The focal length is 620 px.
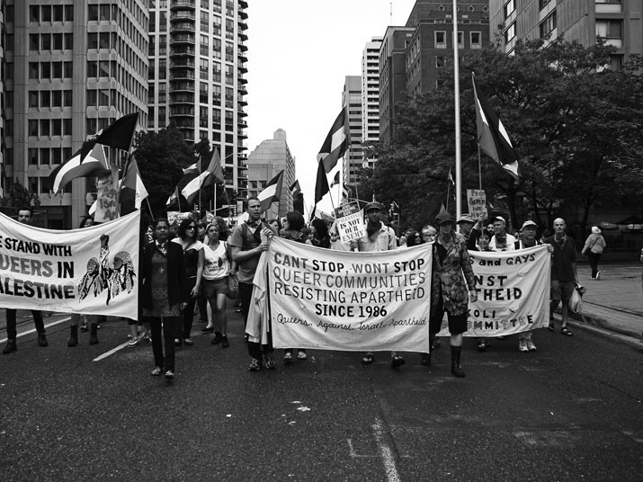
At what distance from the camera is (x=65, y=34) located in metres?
62.0

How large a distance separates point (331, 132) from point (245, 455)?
8.54 metres

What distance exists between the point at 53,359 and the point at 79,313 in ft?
2.11

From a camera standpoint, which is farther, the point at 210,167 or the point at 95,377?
the point at 210,167

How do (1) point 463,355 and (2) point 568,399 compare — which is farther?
(1) point 463,355

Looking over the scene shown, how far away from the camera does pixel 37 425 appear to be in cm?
506

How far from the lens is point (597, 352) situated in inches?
330

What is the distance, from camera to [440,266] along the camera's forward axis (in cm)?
734

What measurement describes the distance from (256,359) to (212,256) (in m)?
3.12

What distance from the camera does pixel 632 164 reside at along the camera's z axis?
30222mm

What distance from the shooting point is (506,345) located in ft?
30.1

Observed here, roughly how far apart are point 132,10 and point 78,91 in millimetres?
14614

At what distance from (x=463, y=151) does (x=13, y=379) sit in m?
25.6

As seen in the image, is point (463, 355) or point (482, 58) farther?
point (482, 58)

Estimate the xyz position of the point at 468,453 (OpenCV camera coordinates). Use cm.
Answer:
(104, 151, 437)

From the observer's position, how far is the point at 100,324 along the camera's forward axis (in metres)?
11.4

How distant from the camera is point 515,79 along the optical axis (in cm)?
2860

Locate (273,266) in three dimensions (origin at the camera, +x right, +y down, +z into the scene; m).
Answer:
(-0.57, 0.30, 7.37)

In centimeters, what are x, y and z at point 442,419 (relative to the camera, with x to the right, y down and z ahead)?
(102, 151, 522)

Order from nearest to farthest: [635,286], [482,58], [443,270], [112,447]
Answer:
1. [112,447]
2. [443,270]
3. [635,286]
4. [482,58]

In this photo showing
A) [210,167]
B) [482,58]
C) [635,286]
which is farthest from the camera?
[482,58]

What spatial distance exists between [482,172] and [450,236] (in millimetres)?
21681

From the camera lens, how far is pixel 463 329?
7.01 meters
